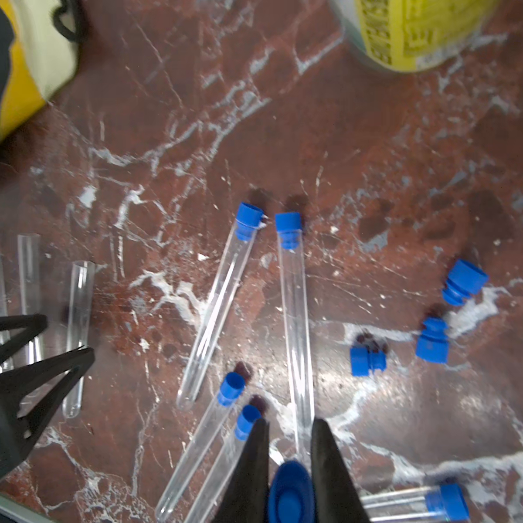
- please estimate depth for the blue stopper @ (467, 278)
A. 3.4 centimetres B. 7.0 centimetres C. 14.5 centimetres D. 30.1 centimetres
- C
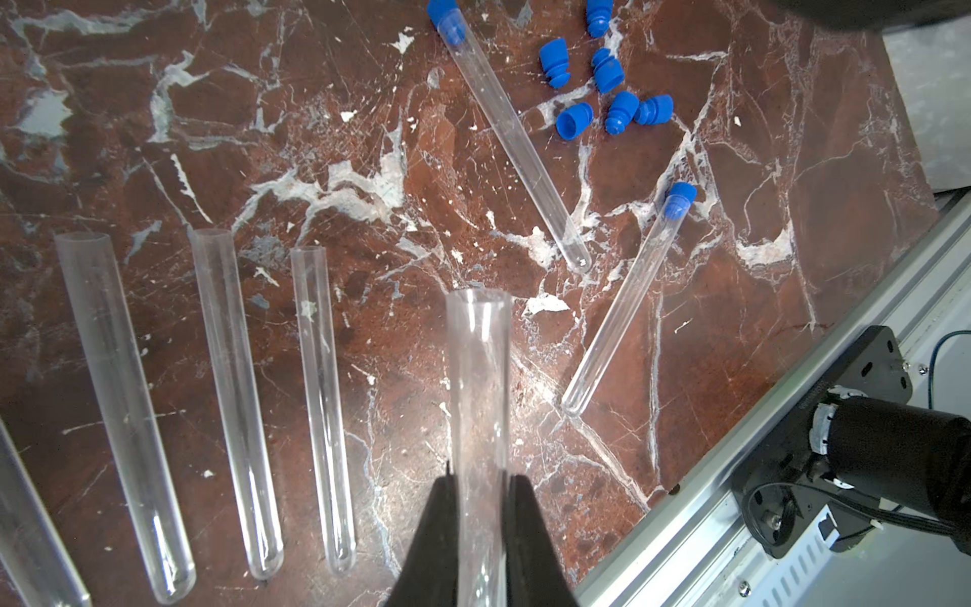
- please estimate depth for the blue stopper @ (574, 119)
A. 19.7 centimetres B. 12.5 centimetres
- A
